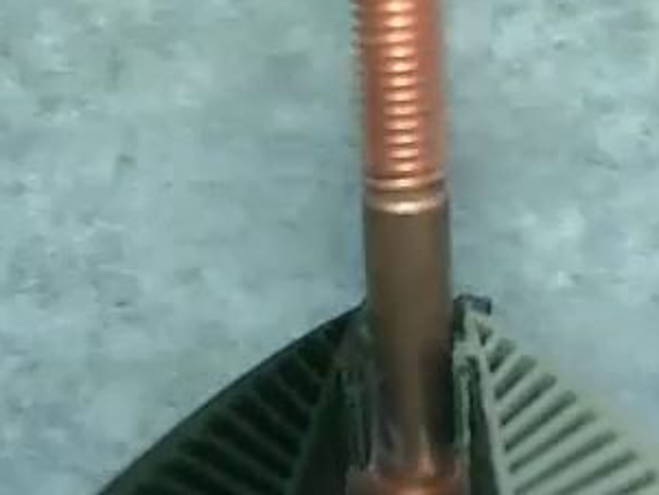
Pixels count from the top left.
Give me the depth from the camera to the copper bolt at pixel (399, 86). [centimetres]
approximately 10 centimetres

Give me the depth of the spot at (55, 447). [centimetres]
approximately 16 centimetres

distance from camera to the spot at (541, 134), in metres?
approximately 0.13 metres

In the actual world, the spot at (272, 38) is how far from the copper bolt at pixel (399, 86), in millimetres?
approximately 41 millimetres

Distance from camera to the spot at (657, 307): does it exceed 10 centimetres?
yes

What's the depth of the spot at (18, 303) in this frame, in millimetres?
approximately 152 millimetres

